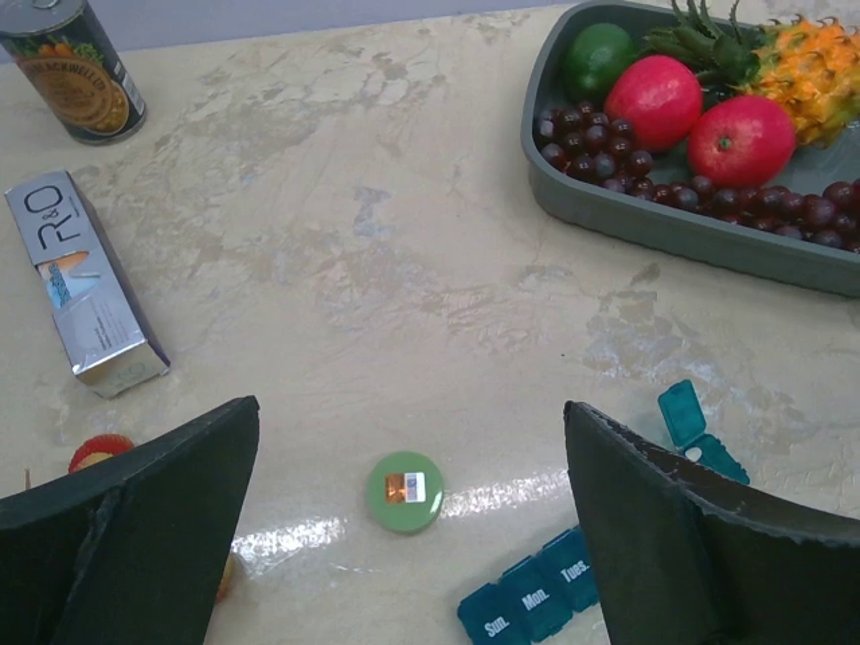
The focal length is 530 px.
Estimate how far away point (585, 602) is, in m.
0.296
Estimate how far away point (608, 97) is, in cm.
45.7
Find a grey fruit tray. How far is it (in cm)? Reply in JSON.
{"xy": [672, 235], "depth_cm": 40.4}
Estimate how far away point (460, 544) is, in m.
0.328
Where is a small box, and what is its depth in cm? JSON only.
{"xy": [81, 282], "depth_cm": 36.4}
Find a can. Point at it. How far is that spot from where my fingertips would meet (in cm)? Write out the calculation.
Where the fingertips would meet: at (409, 413), depth ~ 14.8 cm
Can: at (67, 67), depth ~ 41.6 cm
Forward = object depth - fingertip depth = 41.6 - 14.8 = 26.8 cm
Right of the fingertips ~ -29.0 cm
Down from the fingertips ~ -23.2 cm
Distance = sqrt(forward**2 + right**2 + down**2) = sqrt(26.8**2 + (-29.0)**2 + (-23.2)**2) = 45.8 cm
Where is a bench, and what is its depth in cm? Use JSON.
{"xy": [403, 202], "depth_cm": 45.6}
